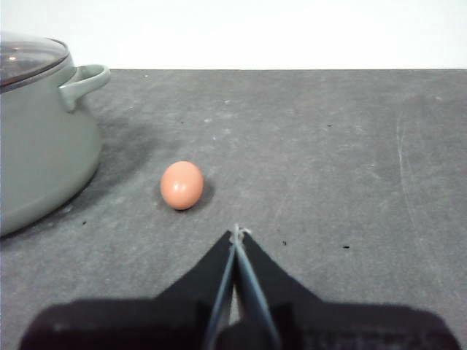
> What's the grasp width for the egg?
4.3 centimetres
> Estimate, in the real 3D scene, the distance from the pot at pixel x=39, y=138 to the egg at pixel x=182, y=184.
12.9 centimetres
